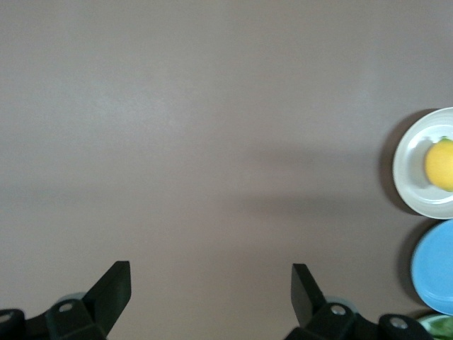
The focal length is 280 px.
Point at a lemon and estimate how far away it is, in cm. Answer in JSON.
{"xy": [440, 163], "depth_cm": 44.5}
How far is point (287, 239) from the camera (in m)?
0.512
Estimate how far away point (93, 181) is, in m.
0.486
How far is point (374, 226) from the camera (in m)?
0.514
